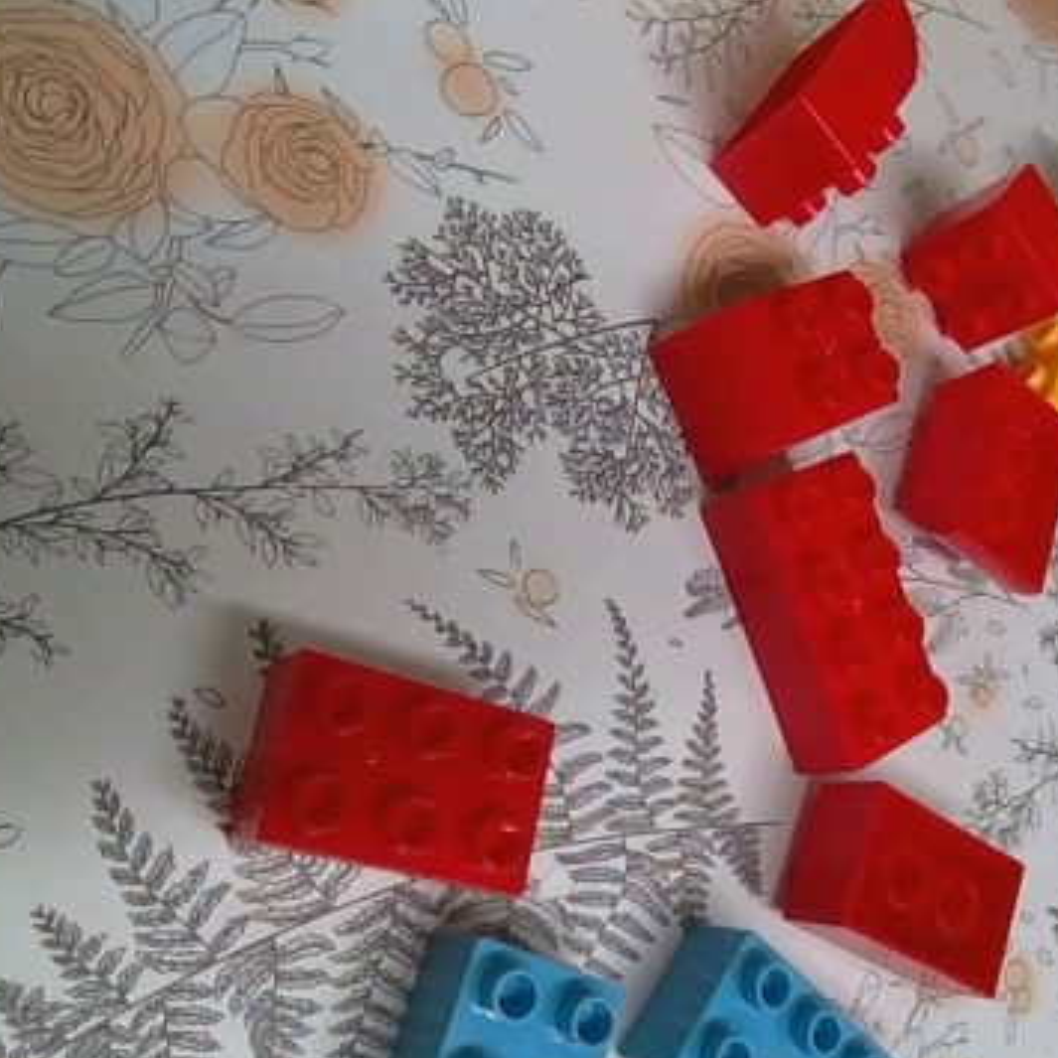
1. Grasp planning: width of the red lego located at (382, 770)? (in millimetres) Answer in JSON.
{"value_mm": 31}
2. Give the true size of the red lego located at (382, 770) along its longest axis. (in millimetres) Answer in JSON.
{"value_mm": 49}
